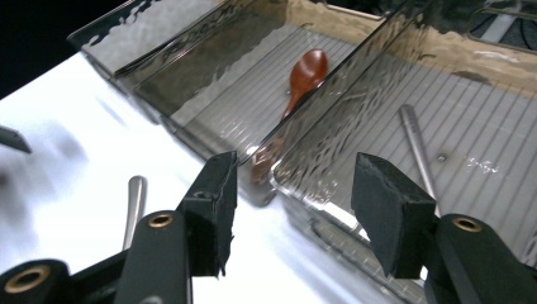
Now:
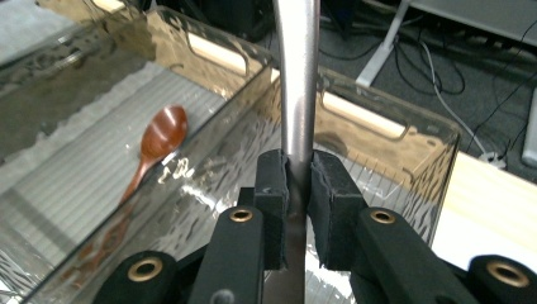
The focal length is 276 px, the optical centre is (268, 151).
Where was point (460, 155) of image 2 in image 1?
out of view
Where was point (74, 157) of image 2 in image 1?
[235, 96]
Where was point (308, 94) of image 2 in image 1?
moved
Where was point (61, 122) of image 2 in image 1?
[227, 67]
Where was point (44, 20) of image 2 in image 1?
[200, 2]
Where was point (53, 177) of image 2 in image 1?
[222, 110]
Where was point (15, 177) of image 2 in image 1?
[196, 111]
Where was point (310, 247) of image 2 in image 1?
[464, 162]
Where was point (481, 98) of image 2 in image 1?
out of view
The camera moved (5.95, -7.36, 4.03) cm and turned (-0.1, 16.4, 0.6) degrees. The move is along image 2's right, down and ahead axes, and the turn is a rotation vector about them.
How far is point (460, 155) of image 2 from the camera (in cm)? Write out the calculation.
Same point in image 1: out of view, so can't triangulate
Depth by eye: about 27.1 cm
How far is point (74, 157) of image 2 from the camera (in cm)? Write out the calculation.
Same point in image 1: (235, 96)
Lens distortion: small
Without the rotation = (235, 96) rotated by (0.1, -16.4, -0.6) degrees = (149, 92)
Parallax in x = 149 - 74 = 75 px
Pixels from centre = 149 - 268 = -119 px
Depth = (focal length * move right - pixels from centre * move ahead) / parallax = (276 * 5.95 - (-119) * 4.03) / 75 = (1642.2 - (-479.57)) / 75 = 2121.77 / 75 = 28.3 cm
